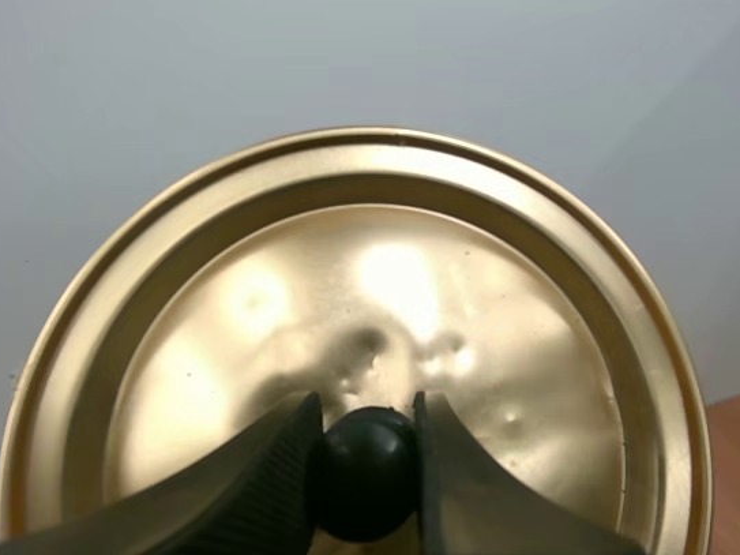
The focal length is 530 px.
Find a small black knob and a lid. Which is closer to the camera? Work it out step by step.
Small black knob: pixel (365, 460), depth ≈ 11.3 cm
Lid: pixel (359, 267), depth ≈ 15.3 cm
Comparison: 11.3 < 15.3
Answer: small black knob
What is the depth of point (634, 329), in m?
0.146
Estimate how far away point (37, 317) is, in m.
0.414
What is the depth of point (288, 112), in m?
0.415
